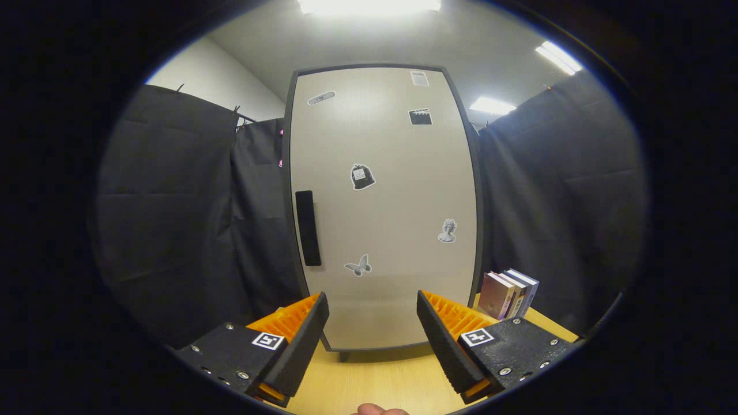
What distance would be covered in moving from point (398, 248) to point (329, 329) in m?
0.27

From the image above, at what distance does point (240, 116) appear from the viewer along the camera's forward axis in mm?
1139

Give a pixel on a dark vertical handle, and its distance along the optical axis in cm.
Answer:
[308, 227], 29.5 cm

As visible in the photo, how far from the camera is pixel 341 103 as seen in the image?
0.30m

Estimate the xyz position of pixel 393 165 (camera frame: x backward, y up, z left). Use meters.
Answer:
(-0.316, 0.098, -0.032)

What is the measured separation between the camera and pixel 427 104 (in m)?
0.31

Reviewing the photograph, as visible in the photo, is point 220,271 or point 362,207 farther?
point 220,271

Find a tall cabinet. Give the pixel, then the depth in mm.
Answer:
(383, 201), 321 mm

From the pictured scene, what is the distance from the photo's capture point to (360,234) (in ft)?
1.06

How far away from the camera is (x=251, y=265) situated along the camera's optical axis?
2.906 ft

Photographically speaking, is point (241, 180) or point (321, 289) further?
point (241, 180)

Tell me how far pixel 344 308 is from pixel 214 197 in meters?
1.05

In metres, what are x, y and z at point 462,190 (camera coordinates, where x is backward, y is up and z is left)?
(-0.323, 0.052, -0.162)

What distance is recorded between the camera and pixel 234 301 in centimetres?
73.8

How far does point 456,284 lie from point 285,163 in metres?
0.43

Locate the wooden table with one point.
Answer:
(375, 380)

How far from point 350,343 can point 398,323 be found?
0.443 feet

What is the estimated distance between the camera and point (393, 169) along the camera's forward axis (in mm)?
317

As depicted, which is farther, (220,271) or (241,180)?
(241,180)

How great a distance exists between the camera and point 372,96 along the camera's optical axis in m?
0.30
